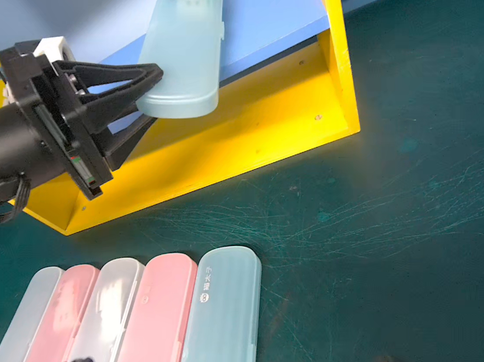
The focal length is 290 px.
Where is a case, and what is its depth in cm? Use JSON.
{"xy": [182, 51], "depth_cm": 27.4}
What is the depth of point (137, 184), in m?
0.51
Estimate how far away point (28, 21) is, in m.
0.58
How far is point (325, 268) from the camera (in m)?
0.30
